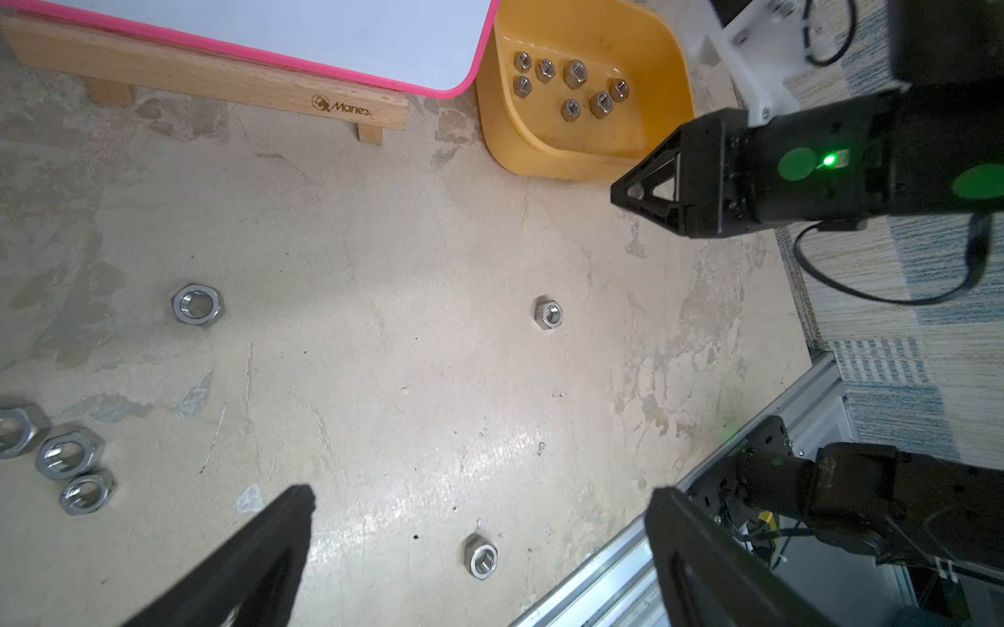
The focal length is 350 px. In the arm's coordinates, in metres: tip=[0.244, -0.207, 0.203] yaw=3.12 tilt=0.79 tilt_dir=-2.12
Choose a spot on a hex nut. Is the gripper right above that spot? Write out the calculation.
Hex nut: at (479, 554)
Spot straight below the gripper: (373, 423)
Gap right in the picture ≈ 0.086 m
Gap up in the picture ≈ -0.098 m
Picture right, in the arm's axes = (cos(yaw), sin(yaw)) = (cos(3.12), sin(3.12)) = (-1.000, 0.022)
Picture up, in the arm's axes = (-sin(yaw), cos(yaw)) = (-0.022, -1.000)
Move = gap right · picture right + gap up · picture up = 0.086 · (-1.000, 0.022) + (-0.098) · (-0.022, -1.000) = (-0.084, 0.100) m
Target = tip + move = (0.244, -0.207) + (-0.084, 0.100) = (0.160, -0.107) m
Length of the move = √((-0.084)² + 0.100²) = 0.131 m
Lined up (within 0.02 m)? 0.131 ≥ 0.02, so no
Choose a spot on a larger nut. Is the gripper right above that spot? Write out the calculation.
Larger nut: at (85, 492)
Spot straight below the gripper: (373, 423)
Gap right in the picture ≈ -0.149 m
Gap up in the picture ≈ -0.026 m
Picture right, in the arm's axes = (cos(yaw), sin(yaw)) = (cos(3.12), sin(3.12)) = (-1.000, 0.022)
Picture up, in the arm's axes = (-sin(yaw), cos(yaw)) = (-0.022, -1.000)
Move = gap right · picture right + gap up · picture up = -0.149 · (-1.000, 0.022) + (-0.026) · (-0.022, -1.000) = (0.150, 0.023) m
Target = tip + move = (0.244, -0.207) + (0.150, 0.023) = (0.394, -0.184) m
Length of the move = √(0.150² + 0.023²) = 0.152 m
Lined up (within 0.02 m)? 0.152 ≥ 0.02, so no
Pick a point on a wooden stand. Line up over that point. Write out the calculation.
Wooden stand: at (116, 61)
Spot straight below the gripper: (373, 423)
Gap right in the picture ≈ -0.145 m
Gap up in the picture ≈ 0.180 m
Picture right, in the arm's axes = (cos(yaw), sin(yaw)) = (cos(3.12), sin(3.12)) = (-1.000, 0.022)
Picture up, in the arm's axes = (-sin(yaw), cos(yaw)) = (-0.022, -1.000)
Move = gap right · picture right + gap up · picture up = -0.145 · (-1.000, 0.022) + 0.180 · (-0.022, -1.000) = (0.141, -0.183) m
Target = tip + move = (0.244, -0.207) + (0.141, -0.183) = (0.385, -0.390) m
Length of the move = √(0.141² + (-0.183)²) = 0.231 m
Already lined up (within 0.02 m)? 0.231 ≥ 0.02, so no
